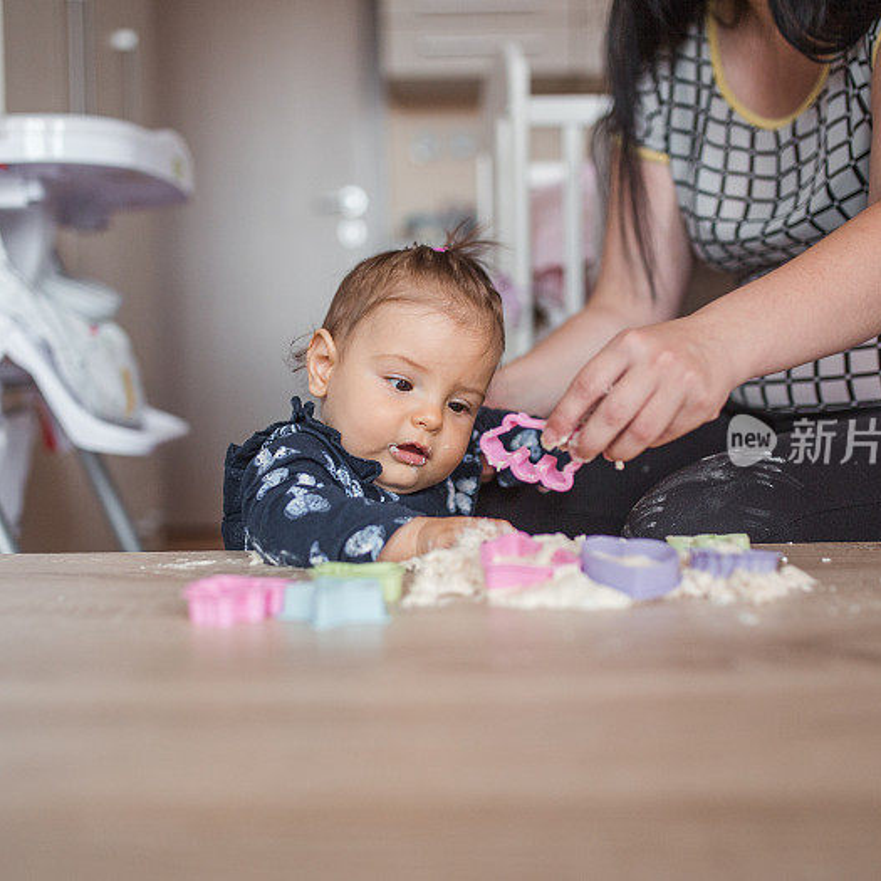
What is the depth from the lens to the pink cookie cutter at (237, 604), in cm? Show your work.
Opposite edges: (184, 597), (285, 597)
Physical span parallel to the image plane ≈ 5.6 cm
Apparent span = 285 - 184 = 101 px
Focal length ≈ 1000 px
Depth = focal length · physical span / apparent span = 1000 · 5.6 / 101 = 55.4 cm
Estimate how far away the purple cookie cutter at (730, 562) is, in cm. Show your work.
Opposite edges: (687, 562), (782, 564)
Physical span parallel to the image plane ≈ 5.9 cm
Apparent span = √((782 - 687)² + (564 - 562)²) = 95 px
Depth = focal length · physical span / apparent span = 1000 · 5.9 / 95 = 62.1 cm
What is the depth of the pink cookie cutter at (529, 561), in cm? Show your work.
Opposite edges: (481, 568), (575, 551)
Physical span parallel to the image plane ≈ 5.8 cm
Apparent span = √((575 - 481)² + (568 - 551)²) = 96 px
Depth = focal length · physical span / apparent span = 1000 · 5.8 / 96 = 60.4 cm
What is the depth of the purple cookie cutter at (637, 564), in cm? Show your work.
Opposite edges: (580, 565), (681, 573)
Physical span parallel to the image plane ≈ 6.0 cm
Apparent span = √((681 - 580)² + (573 - 565)²) = 101 px
Depth = focal length · physical span / apparent span = 1000 · 6.0 / 101 = 59.4 cm
